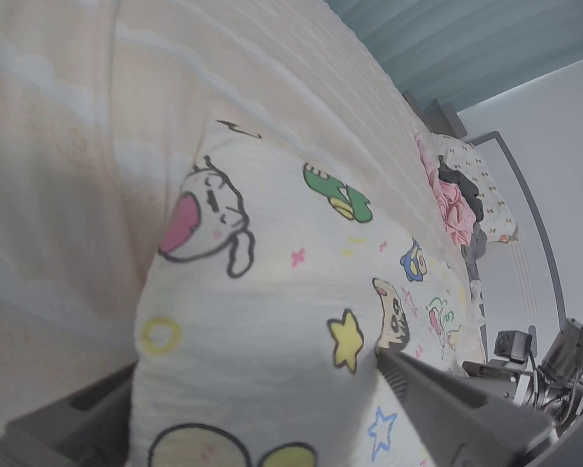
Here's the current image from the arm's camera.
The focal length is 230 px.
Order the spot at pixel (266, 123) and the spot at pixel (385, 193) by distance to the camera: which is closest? the spot at pixel (266, 123)
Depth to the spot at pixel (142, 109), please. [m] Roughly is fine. about 0.08 m
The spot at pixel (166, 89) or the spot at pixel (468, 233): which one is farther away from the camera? the spot at pixel (468, 233)
